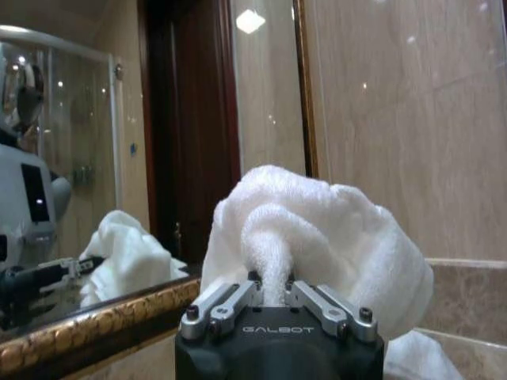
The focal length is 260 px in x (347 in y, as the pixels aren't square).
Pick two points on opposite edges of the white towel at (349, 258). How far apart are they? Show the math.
Real span ~ 18.7 cm
Edges: (213, 222), (431, 280)
Span in the image = sqrt((431 - 213)**2 + (280 - 222)**2) = 226 px
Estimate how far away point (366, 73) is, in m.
0.691
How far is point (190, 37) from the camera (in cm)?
146.0
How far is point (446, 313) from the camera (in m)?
0.552
